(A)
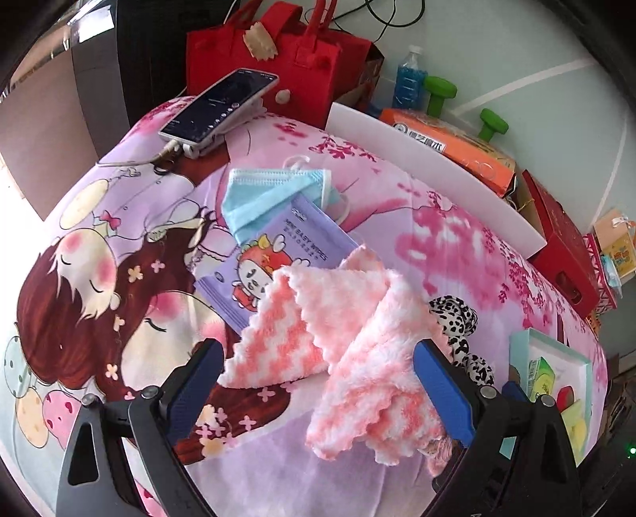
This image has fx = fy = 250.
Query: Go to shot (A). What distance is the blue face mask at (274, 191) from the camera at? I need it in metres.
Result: It's 0.183 m away.
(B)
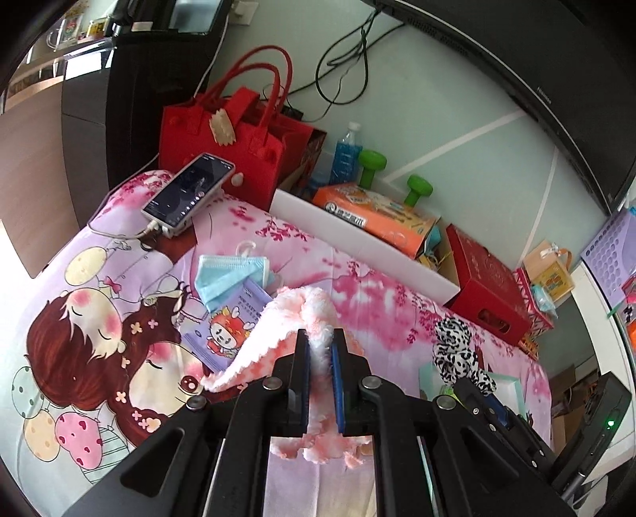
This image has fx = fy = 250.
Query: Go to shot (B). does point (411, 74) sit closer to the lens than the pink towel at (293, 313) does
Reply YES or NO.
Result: NO
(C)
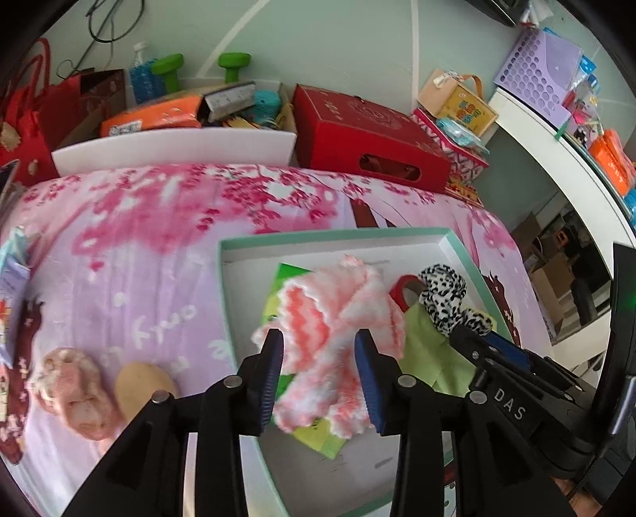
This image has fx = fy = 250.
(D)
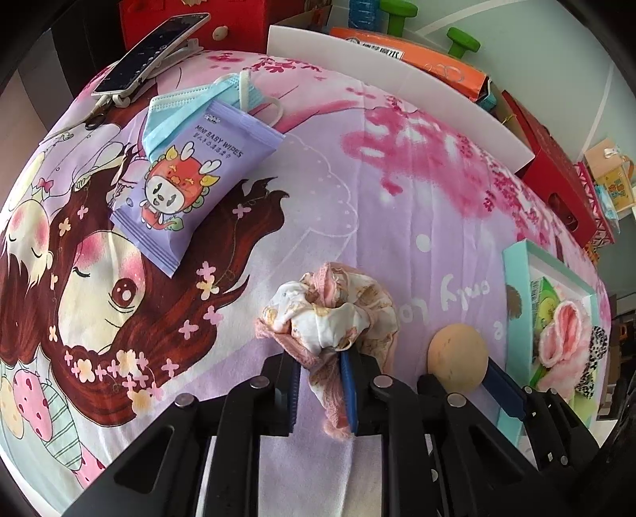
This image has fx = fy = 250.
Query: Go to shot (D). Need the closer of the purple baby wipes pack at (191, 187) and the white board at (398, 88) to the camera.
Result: The purple baby wipes pack is nearer.
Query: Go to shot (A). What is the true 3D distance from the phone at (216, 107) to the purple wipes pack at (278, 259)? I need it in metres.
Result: 0.221 m
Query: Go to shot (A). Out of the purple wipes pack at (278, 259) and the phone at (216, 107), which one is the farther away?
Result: It would be the phone.
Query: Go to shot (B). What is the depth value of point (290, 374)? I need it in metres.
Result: 0.087 m from the camera.
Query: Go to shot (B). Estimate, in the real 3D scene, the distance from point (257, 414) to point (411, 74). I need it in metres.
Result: I get 0.712 m.
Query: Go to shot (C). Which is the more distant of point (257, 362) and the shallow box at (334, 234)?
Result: The shallow box at (334, 234) is further away.
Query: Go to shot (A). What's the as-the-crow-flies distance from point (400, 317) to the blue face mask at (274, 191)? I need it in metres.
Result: They're about 0.131 m apart.
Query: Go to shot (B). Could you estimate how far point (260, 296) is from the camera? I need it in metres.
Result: The depth is 0.271 m.
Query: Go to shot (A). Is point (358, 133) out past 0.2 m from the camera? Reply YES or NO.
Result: YES
